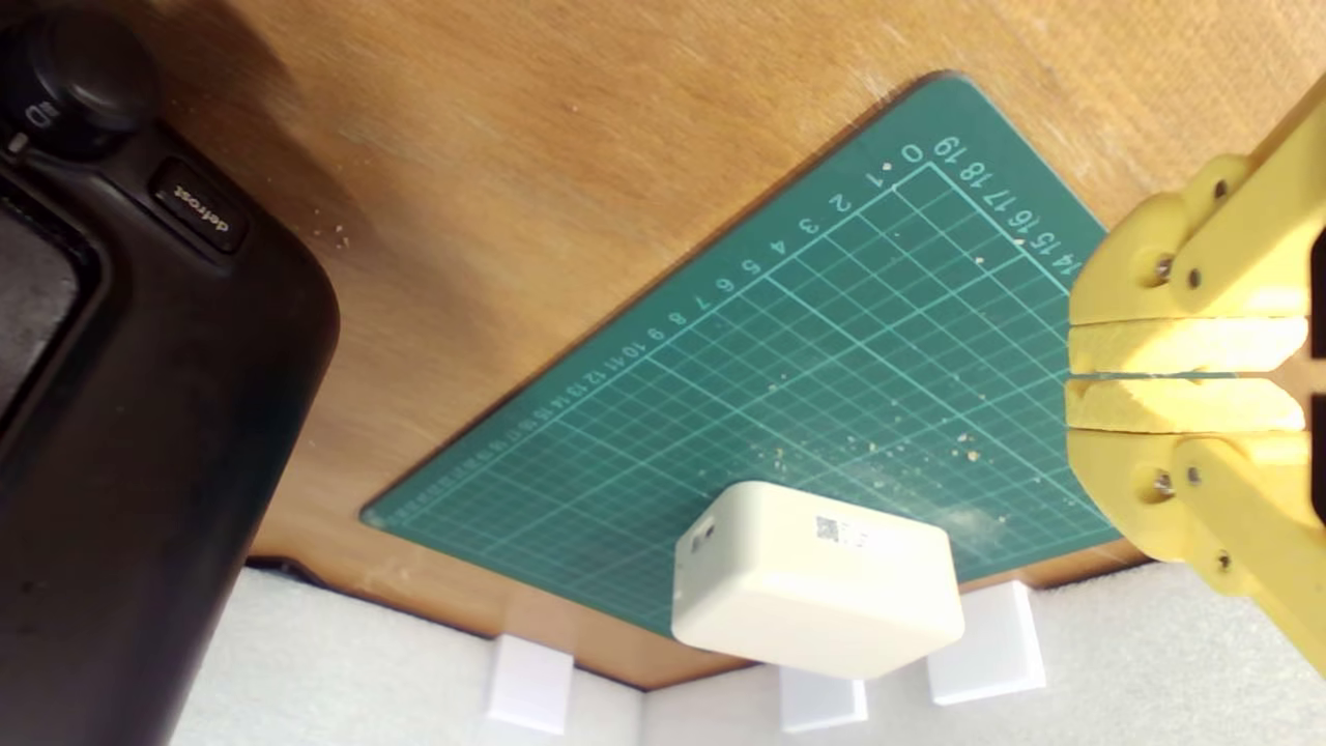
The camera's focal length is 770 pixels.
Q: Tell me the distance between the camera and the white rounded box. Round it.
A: 40 centimetres
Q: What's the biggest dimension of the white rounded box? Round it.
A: 16 centimetres
